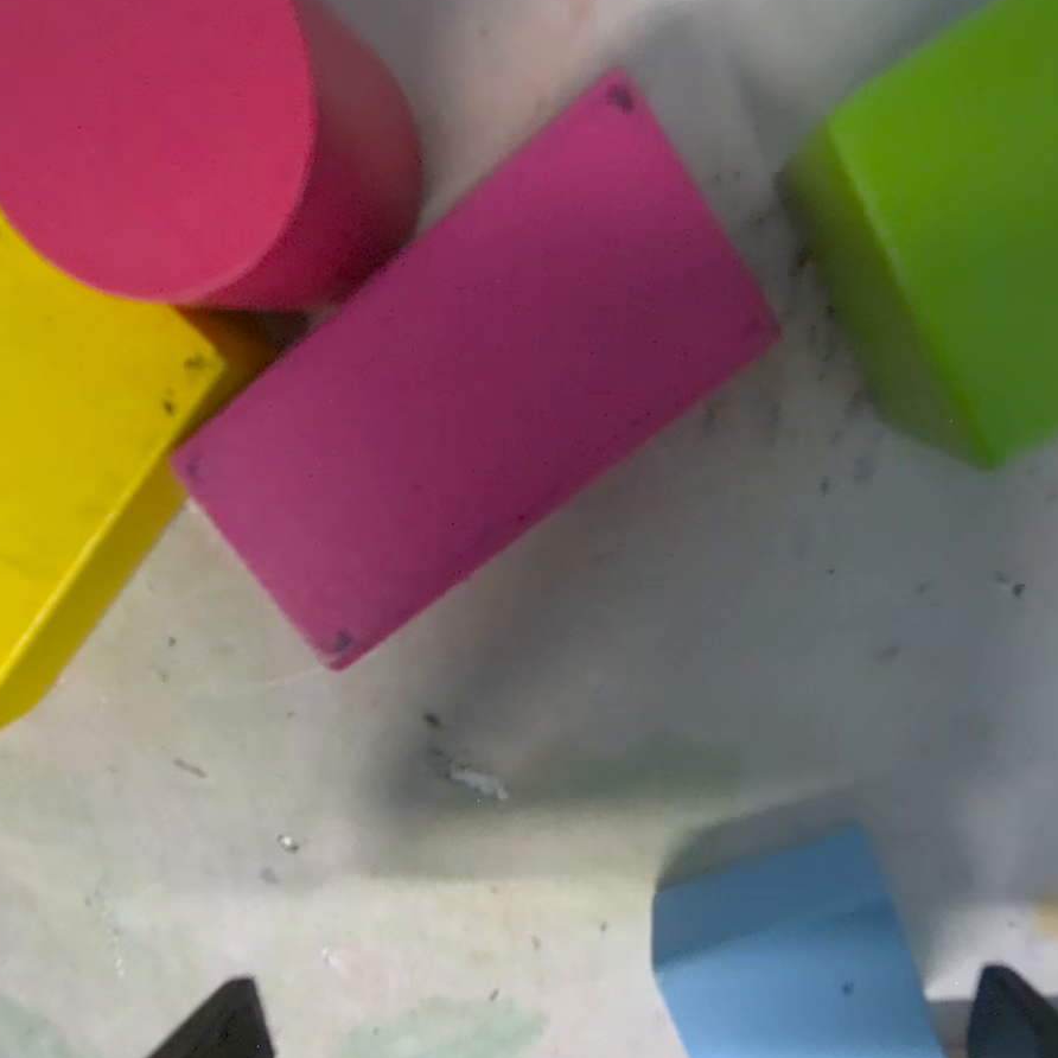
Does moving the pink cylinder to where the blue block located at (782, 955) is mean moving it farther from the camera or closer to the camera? Farther.
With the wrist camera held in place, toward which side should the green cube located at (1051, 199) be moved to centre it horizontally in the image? Left.
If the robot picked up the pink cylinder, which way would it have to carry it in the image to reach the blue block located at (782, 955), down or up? Down.
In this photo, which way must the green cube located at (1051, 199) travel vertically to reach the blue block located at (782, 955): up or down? Down.
